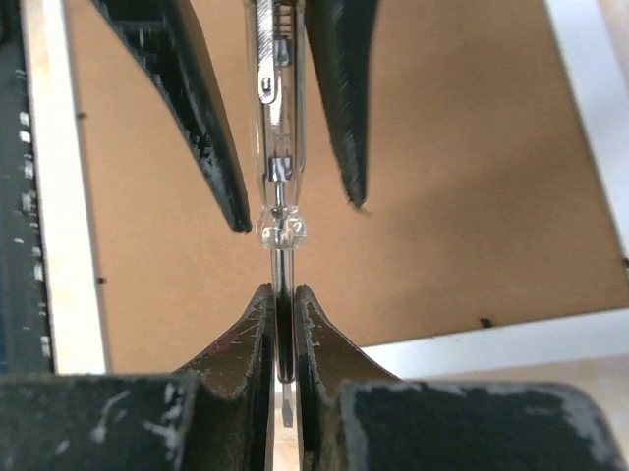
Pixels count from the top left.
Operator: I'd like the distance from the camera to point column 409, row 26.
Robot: 22.7 cm
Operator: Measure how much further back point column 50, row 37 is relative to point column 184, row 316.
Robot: 9.9 cm
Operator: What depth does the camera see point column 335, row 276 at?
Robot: 23.3 cm
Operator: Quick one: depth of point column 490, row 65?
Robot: 21.0 cm
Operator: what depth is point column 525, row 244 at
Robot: 19.7 cm
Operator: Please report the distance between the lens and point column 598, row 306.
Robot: 18.4 cm
